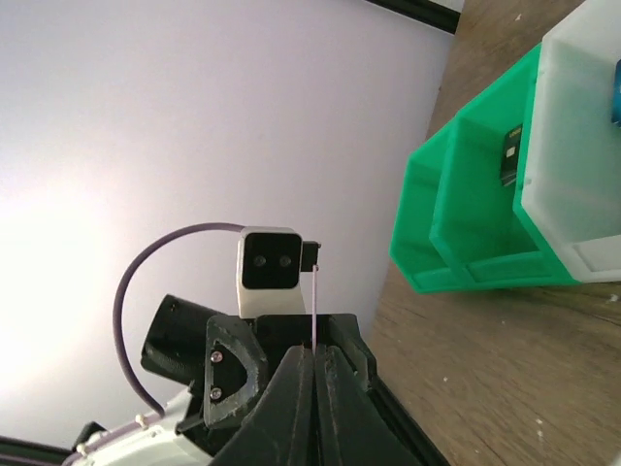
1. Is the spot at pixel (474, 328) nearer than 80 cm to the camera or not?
Yes
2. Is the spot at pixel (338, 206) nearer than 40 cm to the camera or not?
No
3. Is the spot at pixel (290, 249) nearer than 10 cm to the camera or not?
No
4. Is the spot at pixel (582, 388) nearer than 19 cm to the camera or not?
No
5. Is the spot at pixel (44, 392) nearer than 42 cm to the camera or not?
No
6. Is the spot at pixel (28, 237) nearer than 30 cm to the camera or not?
No
